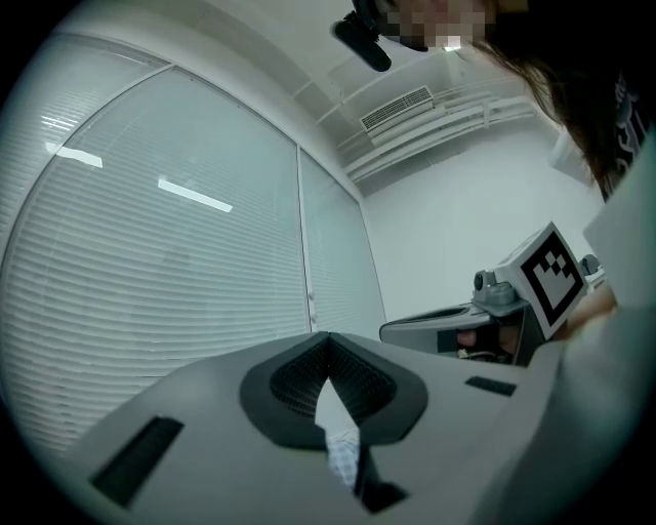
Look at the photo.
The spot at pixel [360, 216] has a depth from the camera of 1725 mm.
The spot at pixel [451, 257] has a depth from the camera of 1324 mm.
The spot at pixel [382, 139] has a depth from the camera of 1479 mm.
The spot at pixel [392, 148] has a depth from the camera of 1517 mm.
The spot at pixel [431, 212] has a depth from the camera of 1548 mm.
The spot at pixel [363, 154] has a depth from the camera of 1835 mm.
